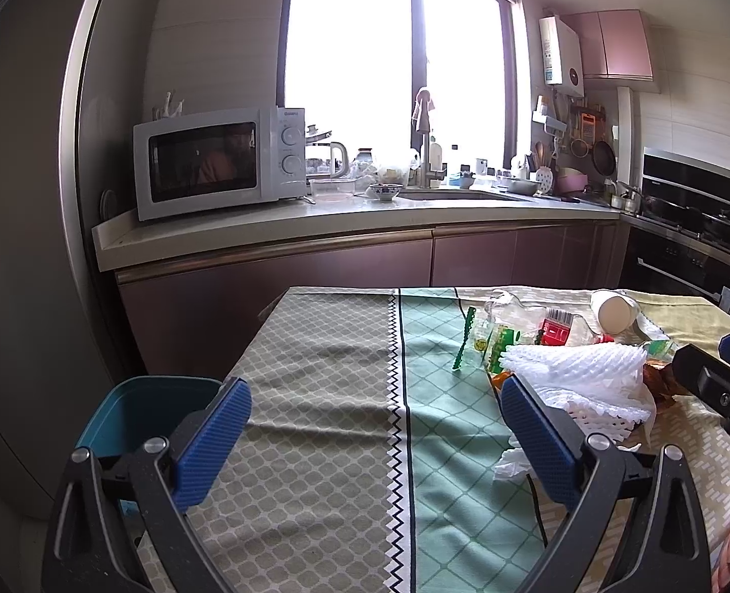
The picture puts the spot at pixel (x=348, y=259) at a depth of 66.2 cm.
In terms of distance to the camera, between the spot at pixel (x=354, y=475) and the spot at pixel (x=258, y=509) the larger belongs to the spot at pixel (x=354, y=475).
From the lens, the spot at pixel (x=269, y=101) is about 92.4 cm away.
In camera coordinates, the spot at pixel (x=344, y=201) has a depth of 77.8 cm.
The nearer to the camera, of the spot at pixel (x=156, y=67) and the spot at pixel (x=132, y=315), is the spot at pixel (x=132, y=315).
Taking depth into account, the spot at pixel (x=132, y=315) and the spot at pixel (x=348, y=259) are 47.9 cm apart.
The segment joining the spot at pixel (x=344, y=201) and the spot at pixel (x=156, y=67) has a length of 88.0 cm.
